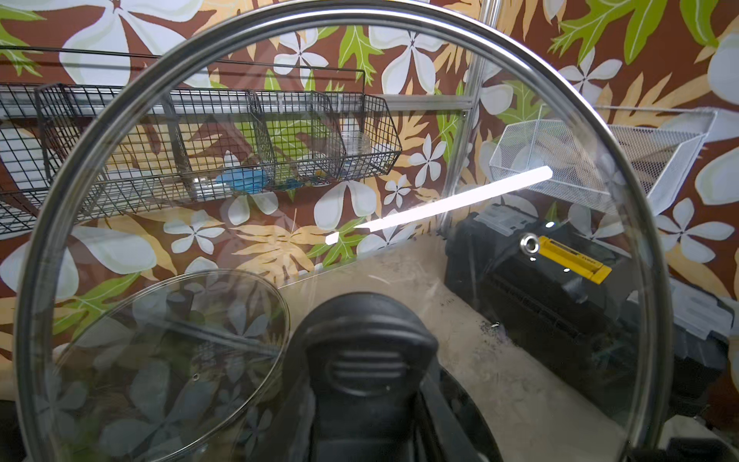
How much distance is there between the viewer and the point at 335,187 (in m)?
0.641

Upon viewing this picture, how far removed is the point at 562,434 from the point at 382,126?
634 millimetres

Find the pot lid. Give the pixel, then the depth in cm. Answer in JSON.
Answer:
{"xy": [360, 248], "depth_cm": 77.9}

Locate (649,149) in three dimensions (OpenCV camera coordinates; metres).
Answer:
(0.497, -0.127, 0.453)

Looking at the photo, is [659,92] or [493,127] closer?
[659,92]

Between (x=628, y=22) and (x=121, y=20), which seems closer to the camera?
(x=121, y=20)

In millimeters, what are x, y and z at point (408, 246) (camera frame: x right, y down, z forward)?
(131, 58, 808)

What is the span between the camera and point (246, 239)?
575mm

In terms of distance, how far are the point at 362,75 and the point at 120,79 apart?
0.402m

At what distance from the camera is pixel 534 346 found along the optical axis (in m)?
0.502

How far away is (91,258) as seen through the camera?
1.457 feet

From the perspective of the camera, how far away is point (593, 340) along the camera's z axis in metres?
0.412

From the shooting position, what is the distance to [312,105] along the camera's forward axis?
1.675 ft

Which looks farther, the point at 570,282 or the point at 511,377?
the point at 511,377

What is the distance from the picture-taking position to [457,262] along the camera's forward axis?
0.660 meters

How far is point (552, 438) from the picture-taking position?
1.292 ft

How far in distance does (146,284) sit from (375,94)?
594 millimetres

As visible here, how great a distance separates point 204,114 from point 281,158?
145 millimetres
